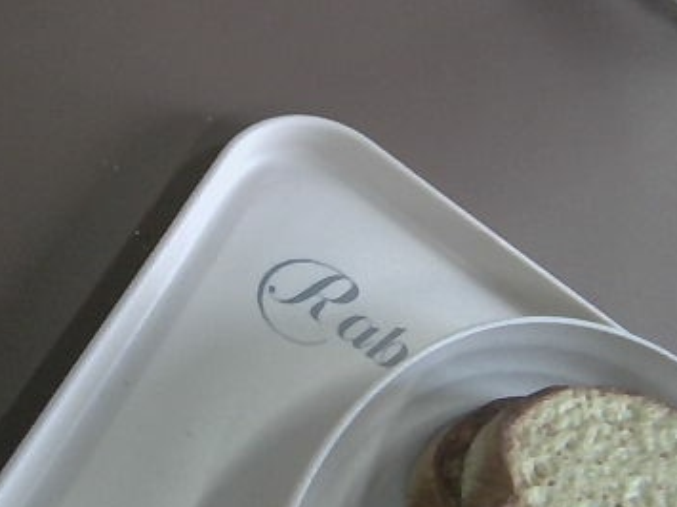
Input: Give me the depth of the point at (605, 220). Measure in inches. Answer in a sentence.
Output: In camera coordinates, the point at (605, 220) has a depth of 12.4 in.
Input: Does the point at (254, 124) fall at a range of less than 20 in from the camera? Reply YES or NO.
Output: YES
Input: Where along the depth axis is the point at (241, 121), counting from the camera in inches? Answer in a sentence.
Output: The estimated depth of the point at (241, 121) from the camera is 10.2 in.
